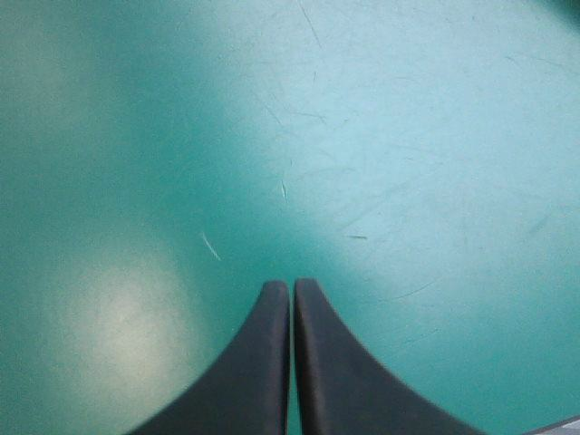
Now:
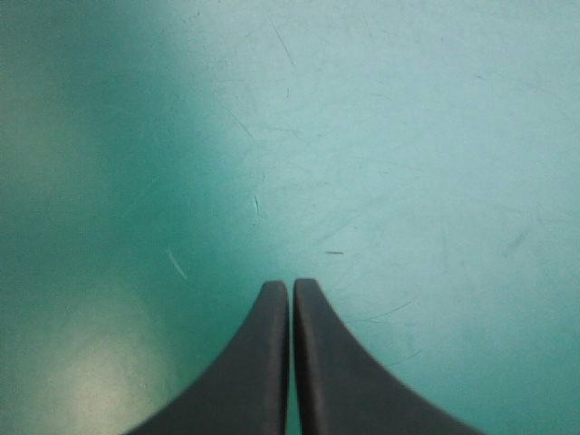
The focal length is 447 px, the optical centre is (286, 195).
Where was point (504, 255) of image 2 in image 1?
[522, 240]
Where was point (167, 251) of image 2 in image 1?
[201, 234]
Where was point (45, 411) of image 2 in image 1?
[99, 375]
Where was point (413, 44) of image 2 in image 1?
[444, 23]
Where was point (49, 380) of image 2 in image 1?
[100, 348]
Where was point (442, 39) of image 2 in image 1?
[475, 17]
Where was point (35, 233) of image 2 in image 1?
[78, 215]
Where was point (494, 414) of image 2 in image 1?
[502, 386]
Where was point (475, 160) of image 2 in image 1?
[500, 146]
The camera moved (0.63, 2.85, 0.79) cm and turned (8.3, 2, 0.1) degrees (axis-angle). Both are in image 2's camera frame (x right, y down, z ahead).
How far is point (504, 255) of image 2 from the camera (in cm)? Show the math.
Same point in image 1: (522, 240)
Lens distortion: small
Corrected for the turn = (522, 240) rotated by (-8.3, -2, -0.1) degrees = (508, 305)
Shift in y = 305 - 255 = 50 px
Pixels from centre = 305 - 195 = 110 px
Depth = (focal length * move down - pixels from centre * move ahead) / shift = (447 * 2.85 - 110 * 0.79) / 50 = (1273.95 - 86.9) / 50 = 1187.05 / 50 = 23.7 cm
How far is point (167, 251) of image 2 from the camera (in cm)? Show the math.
Same point in image 1: (201, 234)
Lens distortion: small
Corrected for the turn = (201, 234) rotated by (-8.3, -2, -0.1) degrees = (183, 301)
Shift in y = 301 - 251 = 50 px
Pixels from centre = 301 - 195 = 106 px
Depth = (focal length * move down - pixels from centre * move ahead) / shift = (447 * 2.85 - 106 * 0.79) / 50 = (1273.95 - 83.74) / 50 = 1190.21 / 50 = 23.8 cm
